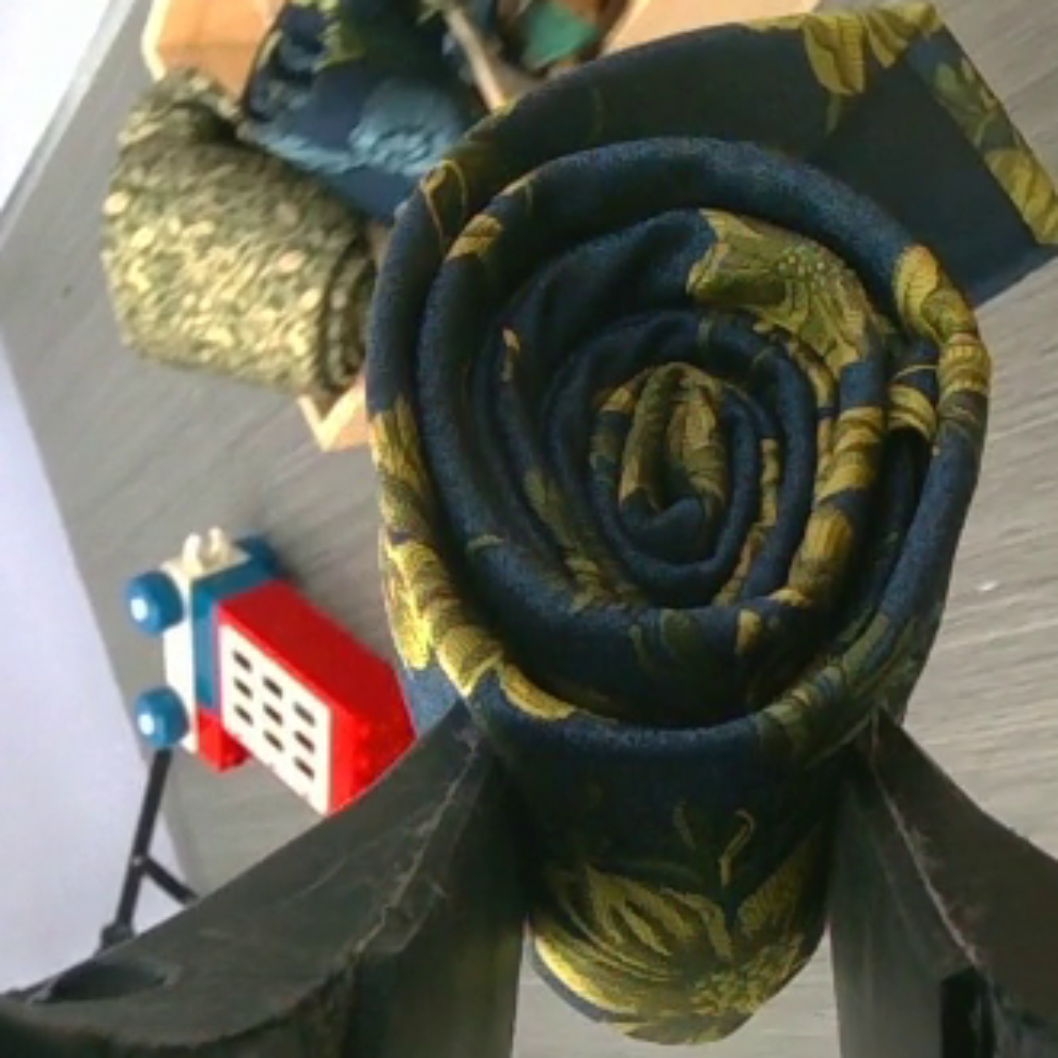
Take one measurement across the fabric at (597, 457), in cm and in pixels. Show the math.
Actual size ≈ 5.5 cm
Opposite edges: (369, 378), (947, 579)
Size in the image = √((947 - 369)² + (579 - 378)²) = 612 px
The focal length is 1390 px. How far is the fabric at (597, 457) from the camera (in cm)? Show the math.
Distance from the camera = focal length · actual size / size in the image = 1390 · 5.5 / 612 = 12.5 cm
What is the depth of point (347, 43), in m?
0.317
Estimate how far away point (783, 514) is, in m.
0.128
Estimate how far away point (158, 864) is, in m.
0.812
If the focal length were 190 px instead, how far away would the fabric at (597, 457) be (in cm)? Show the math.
Distance from the camera = focal length · actual size / size in the image = 190 · 5.5 / 612 = 1.7 cm
